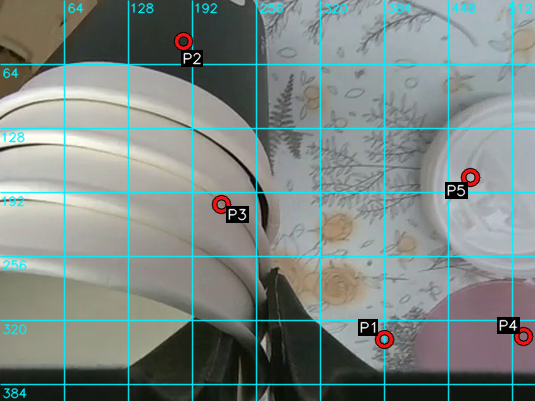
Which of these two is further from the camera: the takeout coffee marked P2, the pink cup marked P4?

the pink cup

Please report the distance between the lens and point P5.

around 262 millimetres

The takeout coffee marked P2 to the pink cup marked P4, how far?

around 216 millimetres

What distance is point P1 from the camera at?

around 326 millimetres

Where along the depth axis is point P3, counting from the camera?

around 116 millimetres

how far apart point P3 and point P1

around 245 millimetres

